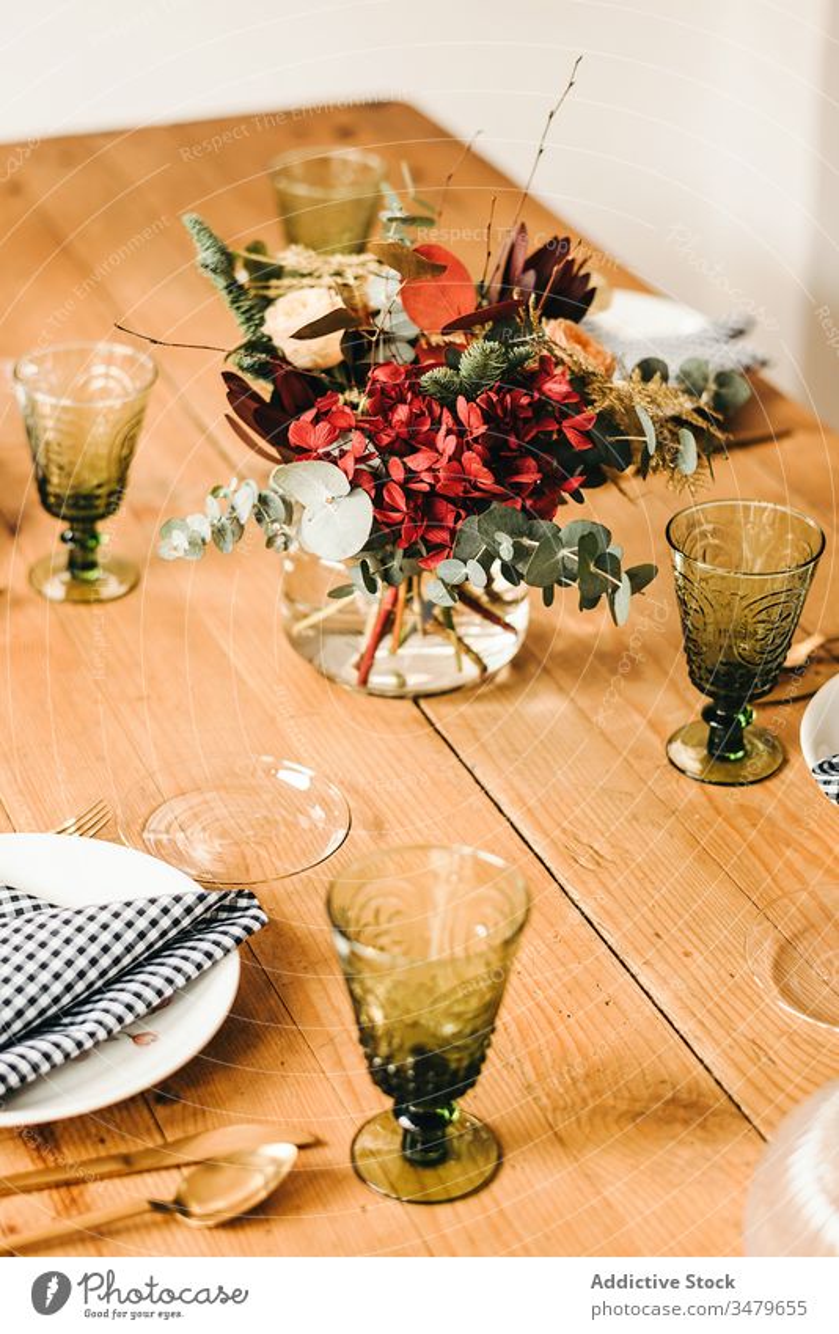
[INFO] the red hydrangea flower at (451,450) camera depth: 126 centimetres.
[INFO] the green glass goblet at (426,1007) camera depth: 106 centimetres.
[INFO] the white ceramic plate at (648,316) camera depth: 174 centimetres.
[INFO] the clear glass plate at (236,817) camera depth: 131 centimetres.
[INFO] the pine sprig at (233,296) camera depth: 141 centimetres.
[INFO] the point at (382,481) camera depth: 126 centimetres.
